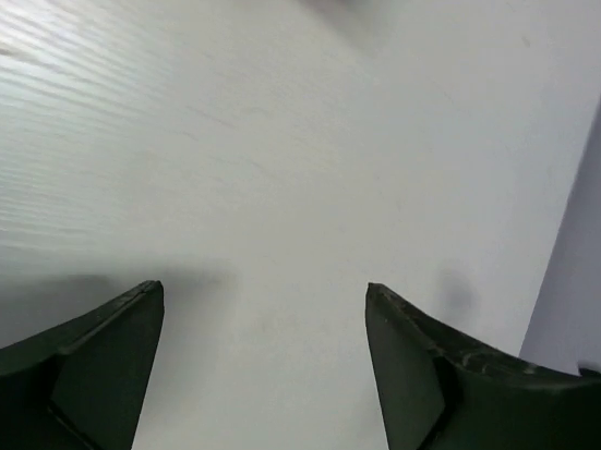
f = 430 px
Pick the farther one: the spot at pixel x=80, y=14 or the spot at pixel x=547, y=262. spot at pixel x=547, y=262
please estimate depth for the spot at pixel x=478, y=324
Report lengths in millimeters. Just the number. 520
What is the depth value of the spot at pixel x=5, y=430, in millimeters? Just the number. 61
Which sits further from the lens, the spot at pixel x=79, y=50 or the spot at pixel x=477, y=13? spot at pixel x=477, y=13
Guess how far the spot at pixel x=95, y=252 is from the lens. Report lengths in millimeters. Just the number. 156
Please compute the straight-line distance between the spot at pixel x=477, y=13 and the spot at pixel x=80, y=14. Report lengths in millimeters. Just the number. 291
